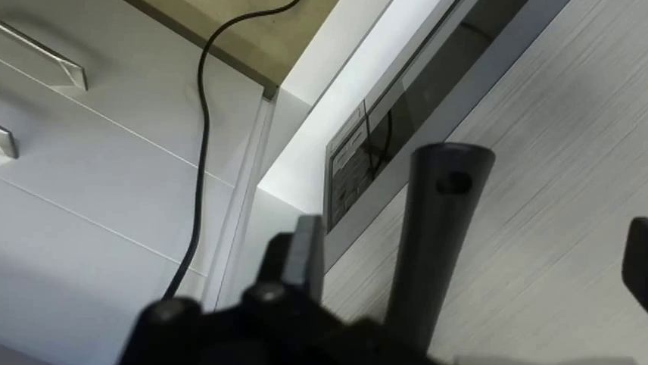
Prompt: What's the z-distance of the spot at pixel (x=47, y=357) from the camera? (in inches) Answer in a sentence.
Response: The distance between the lens and the spot at pixel (x=47, y=357) is 18.9 inches.

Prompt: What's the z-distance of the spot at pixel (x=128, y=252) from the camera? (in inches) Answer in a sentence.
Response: The distance between the lens and the spot at pixel (x=128, y=252) is 24.3 inches.

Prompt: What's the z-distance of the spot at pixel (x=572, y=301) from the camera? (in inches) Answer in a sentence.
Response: The distance between the lens and the spot at pixel (x=572, y=301) is 14.4 inches.

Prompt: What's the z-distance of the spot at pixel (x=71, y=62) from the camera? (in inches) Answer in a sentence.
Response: The distance between the lens and the spot at pixel (x=71, y=62) is 30.7 inches.

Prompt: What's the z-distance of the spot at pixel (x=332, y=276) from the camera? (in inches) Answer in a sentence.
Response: The distance between the lens and the spot at pixel (x=332, y=276) is 14.1 inches.

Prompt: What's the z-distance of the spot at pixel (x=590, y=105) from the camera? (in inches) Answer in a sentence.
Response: The distance between the lens and the spot at pixel (x=590, y=105) is 11.3 inches.

